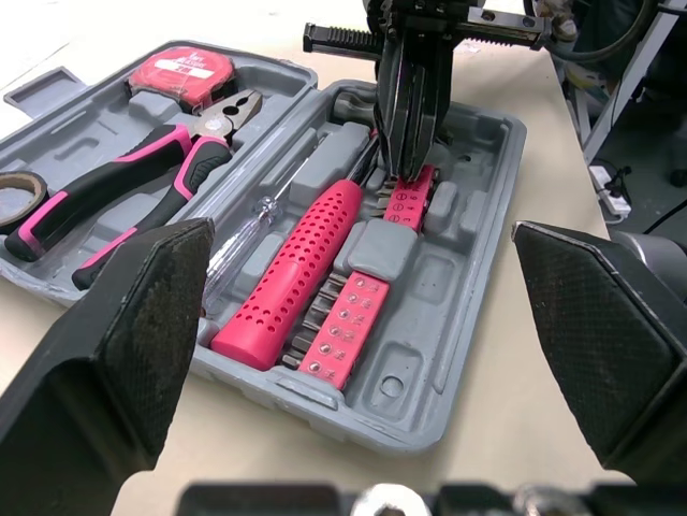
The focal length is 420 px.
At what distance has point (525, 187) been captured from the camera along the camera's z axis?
0.714ft

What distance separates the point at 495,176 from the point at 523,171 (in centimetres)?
2.7

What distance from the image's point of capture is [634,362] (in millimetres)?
61

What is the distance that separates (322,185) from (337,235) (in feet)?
0.12

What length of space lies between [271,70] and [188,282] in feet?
0.77

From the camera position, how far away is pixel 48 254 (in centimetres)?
17.6

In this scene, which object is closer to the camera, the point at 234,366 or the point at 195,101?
the point at 234,366

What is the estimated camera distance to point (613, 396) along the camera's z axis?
2.57 inches

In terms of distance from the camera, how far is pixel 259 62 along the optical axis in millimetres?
280

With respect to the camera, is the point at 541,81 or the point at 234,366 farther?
the point at 541,81

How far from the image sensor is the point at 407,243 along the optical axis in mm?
169

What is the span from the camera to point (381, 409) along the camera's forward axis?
0.424ft

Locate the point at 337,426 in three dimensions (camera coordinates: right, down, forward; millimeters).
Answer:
(-2, 48, 119)

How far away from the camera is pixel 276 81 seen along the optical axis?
0.28 meters

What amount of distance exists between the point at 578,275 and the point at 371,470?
84 mm

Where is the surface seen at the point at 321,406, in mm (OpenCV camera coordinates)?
(-7, 44, 123)

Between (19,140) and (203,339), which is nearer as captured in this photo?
(203,339)
